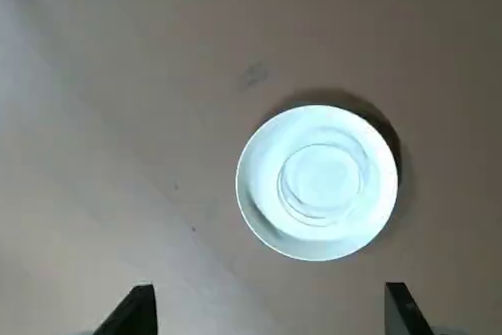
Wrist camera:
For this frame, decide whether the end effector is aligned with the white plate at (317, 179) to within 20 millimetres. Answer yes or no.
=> No
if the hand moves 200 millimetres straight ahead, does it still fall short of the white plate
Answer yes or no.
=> Yes
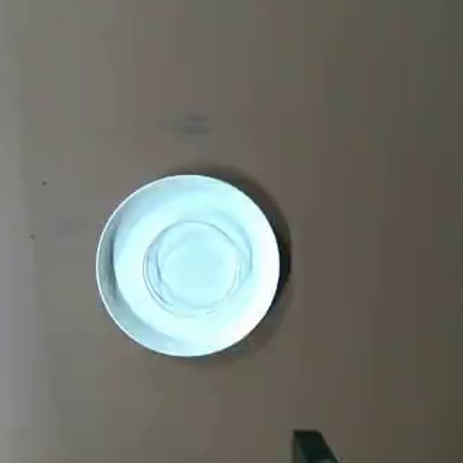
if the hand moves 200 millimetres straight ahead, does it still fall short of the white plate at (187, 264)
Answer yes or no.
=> Yes
